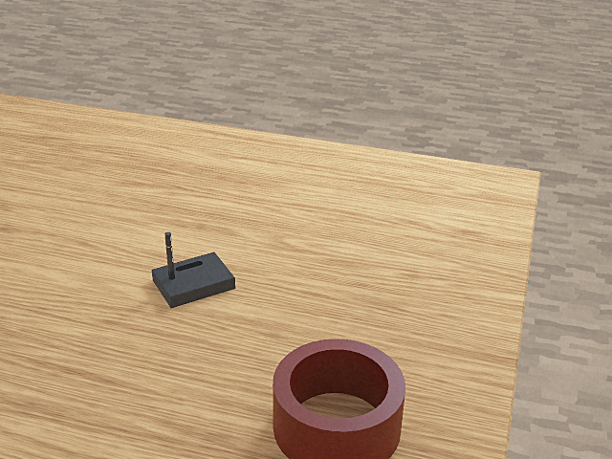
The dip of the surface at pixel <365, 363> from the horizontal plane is 90 degrees.
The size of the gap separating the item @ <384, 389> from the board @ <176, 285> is 6.0 in.
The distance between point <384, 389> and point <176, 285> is 9.6 in.
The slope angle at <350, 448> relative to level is 90 degrees.
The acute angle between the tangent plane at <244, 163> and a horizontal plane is 0 degrees.
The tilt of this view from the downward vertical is 57 degrees.
